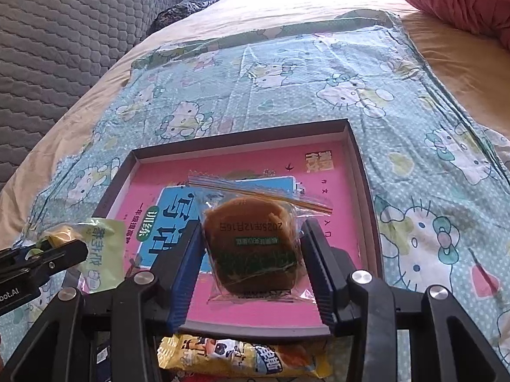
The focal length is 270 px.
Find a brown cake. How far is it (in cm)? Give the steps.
Pixel: (251, 234)
Opposite edges: (208, 251), (297, 239)
Size in the image = sqrt((297 - 208)^2 + (251 - 239)^2) = 90 px
Real size ≈ 3.9 cm
Depth = focal length * real size / size in the image = 270 * 3.9 / 90 = 11.7 cm
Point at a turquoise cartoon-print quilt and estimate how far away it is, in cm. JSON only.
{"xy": [464, 222], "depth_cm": 19.4}
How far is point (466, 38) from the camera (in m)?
0.432
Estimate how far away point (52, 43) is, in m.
0.618
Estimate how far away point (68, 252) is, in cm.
16.2
